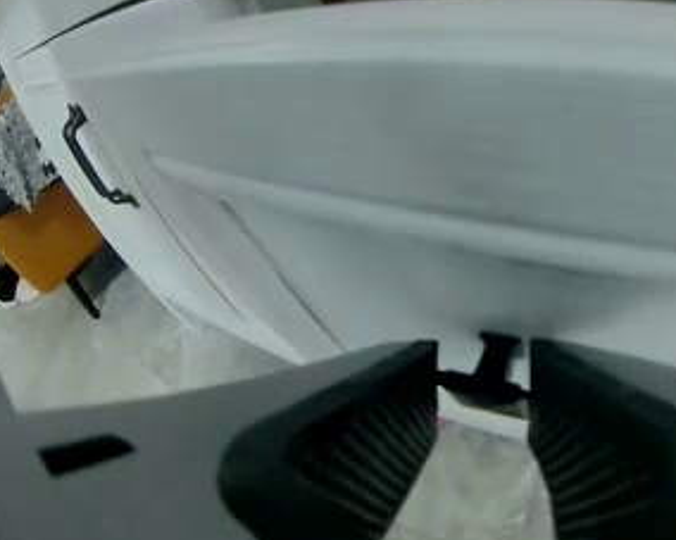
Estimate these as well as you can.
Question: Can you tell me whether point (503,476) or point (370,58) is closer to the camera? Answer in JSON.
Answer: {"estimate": "point (370,58)"}

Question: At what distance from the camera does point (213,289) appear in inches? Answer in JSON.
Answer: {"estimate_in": 18.1}

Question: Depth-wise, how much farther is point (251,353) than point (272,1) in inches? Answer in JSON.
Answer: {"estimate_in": 23.7}

